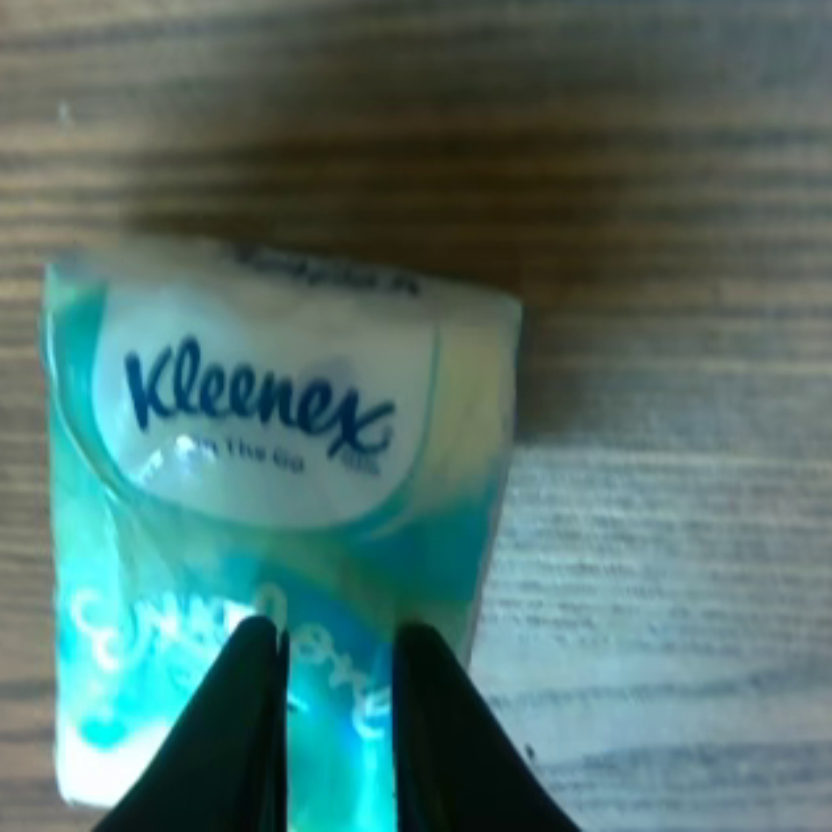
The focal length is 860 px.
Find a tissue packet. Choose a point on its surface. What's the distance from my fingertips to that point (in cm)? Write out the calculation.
Where the fingertips would meet: pixel (361, 667), depth: about 9.5 cm
Tissue packet: pixel (280, 383), depth: about 8.8 cm
Forward = object depth - fingertip depth = 8.8 - 9.5 = -0.7 cm
Right of the fingertips: about -0.8 cm
Down from the fingertips: about -3.2 cm
Straight-line distance = sqrt(forward^2 + right^2 + down^2) = sqrt((-0.7)^2 + (-0.8)^2 + (-3.2)^2) = 3.4 cm
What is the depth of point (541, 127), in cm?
10.1
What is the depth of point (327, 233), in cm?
11.0
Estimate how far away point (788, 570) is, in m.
0.115
